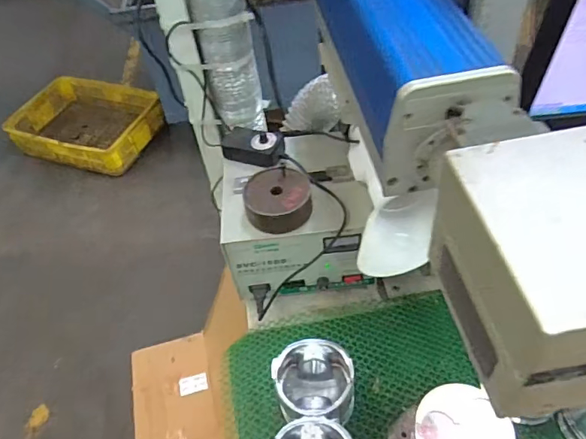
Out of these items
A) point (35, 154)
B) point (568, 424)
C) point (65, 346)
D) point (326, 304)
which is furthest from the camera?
point (35, 154)

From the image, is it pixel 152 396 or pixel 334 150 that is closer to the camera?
pixel 334 150

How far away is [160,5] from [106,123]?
6.358ft

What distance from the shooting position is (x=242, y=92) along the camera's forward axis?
75.6 centimetres

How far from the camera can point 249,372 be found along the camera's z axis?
65.1 centimetres

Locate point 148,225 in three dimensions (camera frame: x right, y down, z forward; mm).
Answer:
(-620, 27, 2075)

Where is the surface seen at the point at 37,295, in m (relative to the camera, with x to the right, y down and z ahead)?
(-0.947, 0.280, 1.792)

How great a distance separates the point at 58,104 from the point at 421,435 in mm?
2528

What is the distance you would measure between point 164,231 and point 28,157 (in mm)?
832

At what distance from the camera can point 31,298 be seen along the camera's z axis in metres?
1.786

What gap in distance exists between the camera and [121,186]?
2143mm

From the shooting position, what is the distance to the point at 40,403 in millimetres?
1510

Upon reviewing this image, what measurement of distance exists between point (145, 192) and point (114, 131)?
1.497 feet

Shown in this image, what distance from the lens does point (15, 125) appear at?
227.9 centimetres

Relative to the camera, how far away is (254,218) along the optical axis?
2.082 feet

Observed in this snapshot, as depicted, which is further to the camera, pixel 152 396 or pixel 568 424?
pixel 152 396

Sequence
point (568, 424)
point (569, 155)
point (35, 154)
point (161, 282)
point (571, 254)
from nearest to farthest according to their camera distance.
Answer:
point (571, 254) < point (569, 155) < point (568, 424) < point (161, 282) < point (35, 154)

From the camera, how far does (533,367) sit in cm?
21.0

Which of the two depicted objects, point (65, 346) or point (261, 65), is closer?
point (261, 65)

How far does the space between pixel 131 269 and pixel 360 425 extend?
153.6cm

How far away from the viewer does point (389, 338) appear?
66.9 cm

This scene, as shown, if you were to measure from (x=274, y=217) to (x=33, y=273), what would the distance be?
5.214 feet

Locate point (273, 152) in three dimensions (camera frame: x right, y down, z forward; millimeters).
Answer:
(-28, -98, 708)
